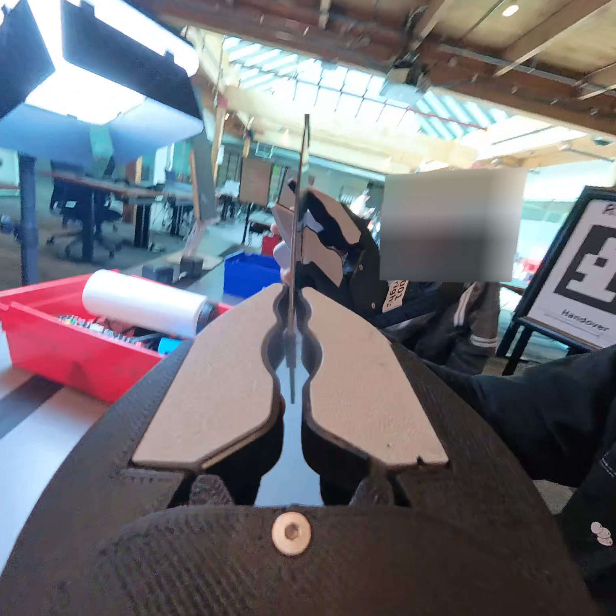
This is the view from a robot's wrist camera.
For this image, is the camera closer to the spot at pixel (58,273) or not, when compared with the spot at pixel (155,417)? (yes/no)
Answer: No.
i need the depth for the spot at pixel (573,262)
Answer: About 0.70 m.
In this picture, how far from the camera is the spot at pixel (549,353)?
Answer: 3.36 m from the camera.
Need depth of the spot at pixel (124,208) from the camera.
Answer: Somewhere near 4.84 m.
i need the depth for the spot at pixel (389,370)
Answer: Its depth is about 0.09 m.
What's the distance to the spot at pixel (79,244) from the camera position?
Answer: Estimated at 3.48 m.
